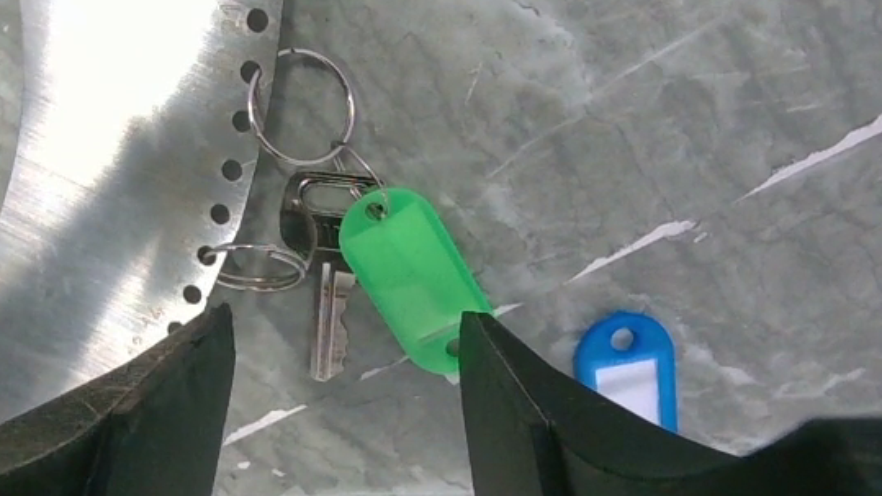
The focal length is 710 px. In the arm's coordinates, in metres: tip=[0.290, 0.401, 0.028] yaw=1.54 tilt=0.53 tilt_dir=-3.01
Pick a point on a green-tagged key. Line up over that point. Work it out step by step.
Green-tagged key: at (403, 256)
Going straight down, the gripper lands at: (355, 297)
Offset right in the image ≈ 0.012 m
Offset up in the image ≈ 0.014 m
Image right, in the arm's axes = (cos(yaw), sin(yaw)) = (cos(1.54), sin(1.54)) = (0.031, 1.000)
Image up, in the arm's axes = (-sin(yaw), cos(yaw)) = (-1.000, 0.031)
Move = offset right × image right + offset up × image up = 0.012 × (0.031, 1.000) + 0.014 × (-1.000, 0.031) = (-0.014, 0.012) m
Target = tip + move = (0.290, 0.401) + (-0.014, 0.012) = (0.276, 0.413) m
Distance to move = √((-0.014)² + 0.012²) = 0.018 m
Lined up before moving (within 0.02 m)? 0.018 < 0.02, so yes
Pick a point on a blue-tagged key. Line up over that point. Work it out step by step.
Blue-tagged key: at (624, 356)
Going straight down, the gripper lands at: (355, 297)
Offset right in the image ≈ 0.061 m
Offset up in the image ≈ -0.011 m
Image right, in the arm's axes = (cos(yaw), sin(yaw)) = (cos(1.54), sin(1.54)) = (0.031, 1.000)
Image up, in the arm's axes = (-sin(yaw), cos(yaw)) = (-1.000, 0.031)
Move = offset right × image right + offset up × image up = 0.061 × (0.031, 1.000) + (-0.011) × (-1.000, 0.031) = (0.013, 0.061) m
Target = tip + move = (0.290, 0.401) + (0.013, 0.061) = (0.303, 0.462) m
Distance to move = √(0.013² + 0.061²) = 0.062 m
Lined up before moving (within 0.02 m)? 0.062 ≥ 0.02, so no
